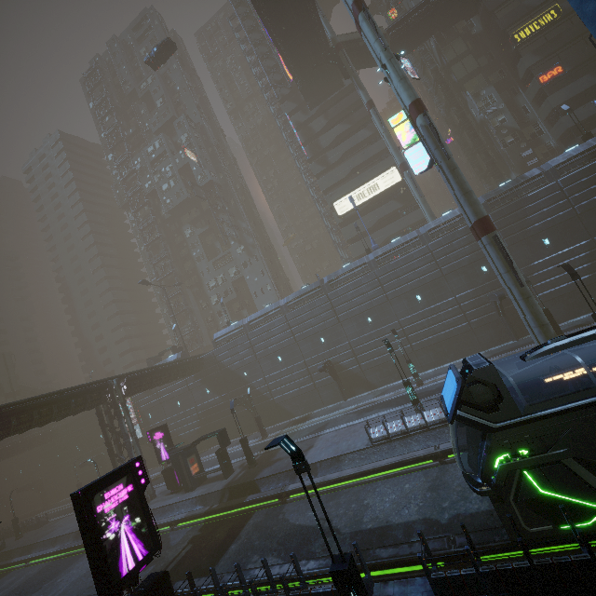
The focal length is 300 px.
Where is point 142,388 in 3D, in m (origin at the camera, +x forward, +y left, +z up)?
(32.16, 16.73, -9.80)

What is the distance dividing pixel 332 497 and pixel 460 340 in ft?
68.3

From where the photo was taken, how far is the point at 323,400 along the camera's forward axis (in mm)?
35375

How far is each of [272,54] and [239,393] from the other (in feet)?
182

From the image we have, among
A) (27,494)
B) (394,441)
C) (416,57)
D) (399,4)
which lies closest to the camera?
(394,441)

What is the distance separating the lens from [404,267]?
3195 cm

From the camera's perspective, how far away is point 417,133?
2031cm

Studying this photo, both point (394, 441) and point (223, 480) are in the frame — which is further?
point (223, 480)

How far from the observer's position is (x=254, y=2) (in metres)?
31.1

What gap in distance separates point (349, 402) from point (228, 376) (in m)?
17.0

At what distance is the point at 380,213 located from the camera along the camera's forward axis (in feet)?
145

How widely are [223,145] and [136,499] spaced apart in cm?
6801

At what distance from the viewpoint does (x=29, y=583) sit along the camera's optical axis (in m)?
24.2

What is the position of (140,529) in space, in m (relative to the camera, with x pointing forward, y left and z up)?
(10.43, 5.52, -8.10)

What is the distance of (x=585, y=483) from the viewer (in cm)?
785

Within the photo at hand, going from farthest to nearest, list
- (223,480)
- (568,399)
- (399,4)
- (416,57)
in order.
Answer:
1. (416,57)
2. (399,4)
3. (223,480)
4. (568,399)

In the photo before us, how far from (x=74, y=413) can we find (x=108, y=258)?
55682 mm

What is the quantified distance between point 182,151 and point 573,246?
60.8m

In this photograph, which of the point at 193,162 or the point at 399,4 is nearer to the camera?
the point at 399,4

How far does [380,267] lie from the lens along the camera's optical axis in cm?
3325

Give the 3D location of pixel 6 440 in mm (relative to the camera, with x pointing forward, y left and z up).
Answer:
(46312, 45372, -22216)

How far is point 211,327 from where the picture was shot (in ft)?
190

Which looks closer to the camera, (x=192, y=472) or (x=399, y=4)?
(x=192, y=472)
